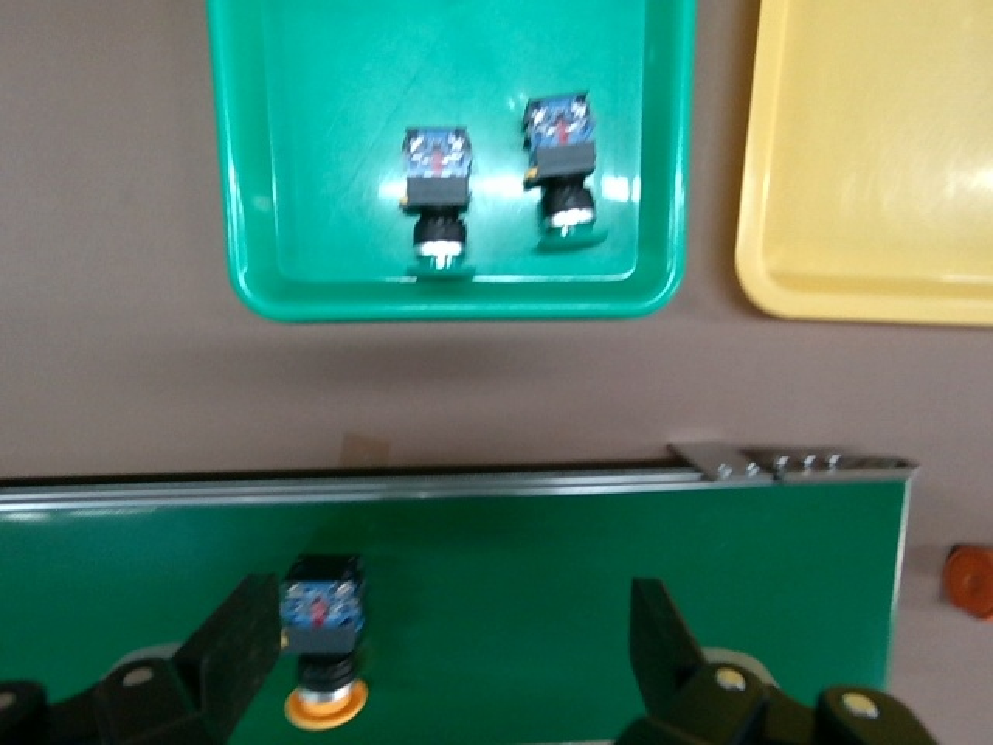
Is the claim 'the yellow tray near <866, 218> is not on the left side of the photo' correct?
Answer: yes
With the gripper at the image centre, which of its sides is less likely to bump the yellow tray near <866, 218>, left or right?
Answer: left
